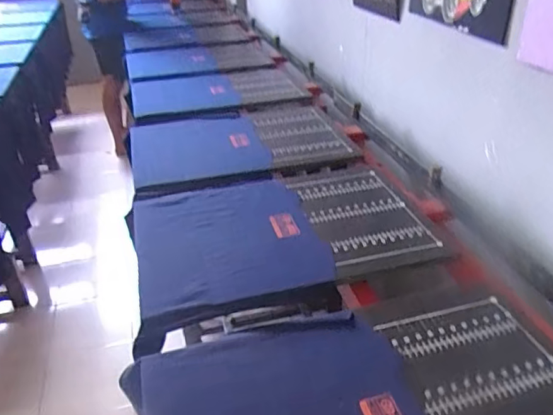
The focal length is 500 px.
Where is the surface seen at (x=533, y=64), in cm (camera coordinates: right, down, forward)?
(46.6, -25.9, 89.7)

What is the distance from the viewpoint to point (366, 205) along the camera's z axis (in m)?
1.08

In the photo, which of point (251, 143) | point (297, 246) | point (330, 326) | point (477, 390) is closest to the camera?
point (477, 390)

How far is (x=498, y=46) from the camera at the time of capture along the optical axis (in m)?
0.99

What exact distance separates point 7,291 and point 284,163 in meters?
1.28

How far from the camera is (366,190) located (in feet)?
3.78

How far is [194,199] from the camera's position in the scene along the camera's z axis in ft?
3.68

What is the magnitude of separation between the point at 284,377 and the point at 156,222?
1.616ft

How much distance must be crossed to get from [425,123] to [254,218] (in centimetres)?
53.5

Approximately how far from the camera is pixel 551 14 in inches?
32.54

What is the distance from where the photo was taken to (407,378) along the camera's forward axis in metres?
0.70

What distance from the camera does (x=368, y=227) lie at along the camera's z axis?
103.0 centimetres

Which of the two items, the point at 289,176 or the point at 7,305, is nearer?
the point at 289,176

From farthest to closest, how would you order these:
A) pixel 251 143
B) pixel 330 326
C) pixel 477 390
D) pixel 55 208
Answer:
1. pixel 55 208
2. pixel 251 143
3. pixel 330 326
4. pixel 477 390

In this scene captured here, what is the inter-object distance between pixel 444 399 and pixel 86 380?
62.55 inches

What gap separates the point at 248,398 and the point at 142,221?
20.34 inches

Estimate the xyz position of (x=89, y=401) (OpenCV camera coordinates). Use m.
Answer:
(-0.659, 0.683, 1.796)

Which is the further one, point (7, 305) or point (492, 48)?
point (7, 305)

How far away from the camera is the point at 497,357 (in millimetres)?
724

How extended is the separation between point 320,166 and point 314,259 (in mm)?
427

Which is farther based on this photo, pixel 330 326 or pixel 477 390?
pixel 330 326

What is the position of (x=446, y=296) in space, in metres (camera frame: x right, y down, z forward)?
(0.281, 0.148, 0.823)

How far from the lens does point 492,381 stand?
2.267 ft
